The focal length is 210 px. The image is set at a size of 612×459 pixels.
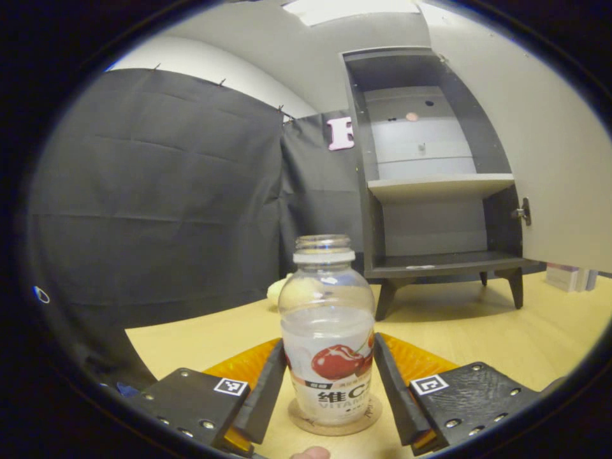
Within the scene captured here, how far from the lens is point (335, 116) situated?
1.319 metres

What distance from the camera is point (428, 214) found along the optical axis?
0.581m

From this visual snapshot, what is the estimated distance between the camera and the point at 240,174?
107.1 cm

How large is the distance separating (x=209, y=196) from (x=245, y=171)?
11.36 inches

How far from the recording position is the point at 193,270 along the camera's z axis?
0.813 m

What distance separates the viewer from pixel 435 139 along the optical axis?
0.572 meters

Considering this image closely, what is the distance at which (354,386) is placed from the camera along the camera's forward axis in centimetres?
9.3

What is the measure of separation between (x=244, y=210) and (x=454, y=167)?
39.36 inches

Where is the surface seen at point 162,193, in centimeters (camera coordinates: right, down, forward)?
(-64.6, -18.3, 73.9)

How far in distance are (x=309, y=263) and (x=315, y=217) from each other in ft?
3.367

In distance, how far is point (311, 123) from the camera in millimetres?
1385

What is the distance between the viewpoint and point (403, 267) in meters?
0.404

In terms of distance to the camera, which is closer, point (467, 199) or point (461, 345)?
point (461, 345)

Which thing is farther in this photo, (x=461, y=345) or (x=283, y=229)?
(x=283, y=229)

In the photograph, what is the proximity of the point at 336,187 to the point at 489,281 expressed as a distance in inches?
37.35

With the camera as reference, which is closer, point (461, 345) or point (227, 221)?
point (461, 345)

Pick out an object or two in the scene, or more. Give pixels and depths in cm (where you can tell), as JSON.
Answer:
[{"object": "cabinet", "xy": [432, 185], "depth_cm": 36.2}, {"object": "round coaster", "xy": [332, 430]}, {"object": "bottle", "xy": [327, 338], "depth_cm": 9.6}]

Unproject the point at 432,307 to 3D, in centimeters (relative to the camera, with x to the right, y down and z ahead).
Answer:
(32.5, 23.3, 42.1)
